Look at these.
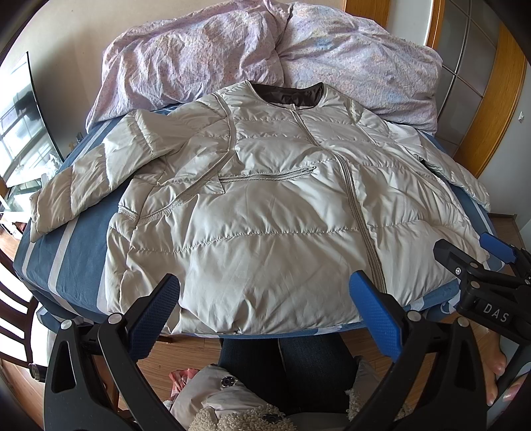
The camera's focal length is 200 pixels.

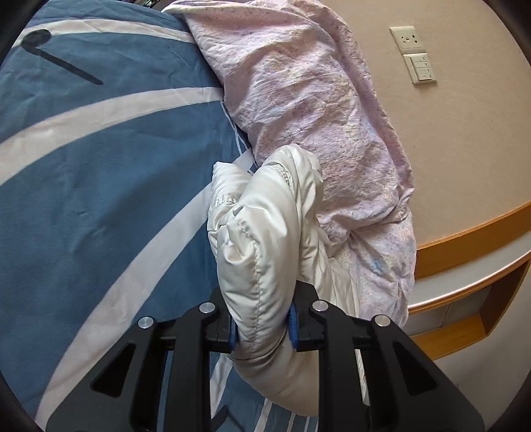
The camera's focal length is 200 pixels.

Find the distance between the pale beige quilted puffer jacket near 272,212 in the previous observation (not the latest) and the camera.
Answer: By my estimate, the pale beige quilted puffer jacket near 272,212 in the previous observation (not the latest) is 20.7 cm from the camera.
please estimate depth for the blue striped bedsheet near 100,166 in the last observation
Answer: The distance between the lens and the blue striped bedsheet near 100,166 in the last observation is 11.1 cm.
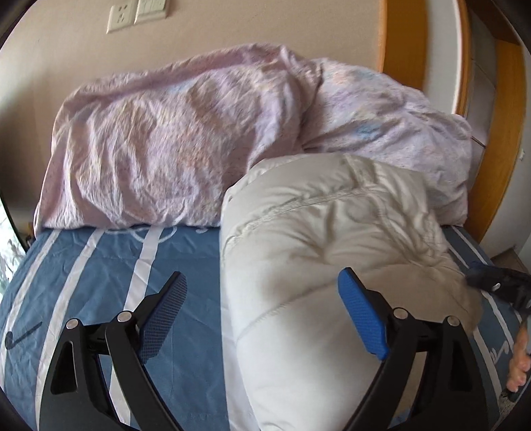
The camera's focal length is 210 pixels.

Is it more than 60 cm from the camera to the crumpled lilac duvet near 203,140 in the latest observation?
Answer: no
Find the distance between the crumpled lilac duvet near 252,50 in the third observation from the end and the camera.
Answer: The photo places the crumpled lilac duvet near 252,50 in the third observation from the end at a depth of 39.8 cm.
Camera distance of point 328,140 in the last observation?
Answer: The camera is separated from point 328,140 in the last observation by 37.8 cm.
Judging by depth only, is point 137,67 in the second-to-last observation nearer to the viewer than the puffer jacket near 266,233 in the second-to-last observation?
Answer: no
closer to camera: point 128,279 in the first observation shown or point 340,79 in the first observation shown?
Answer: Of the two, point 128,279 in the first observation shown and point 340,79 in the first observation shown, the one nearest the camera is point 128,279 in the first observation shown.
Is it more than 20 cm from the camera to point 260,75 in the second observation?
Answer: yes
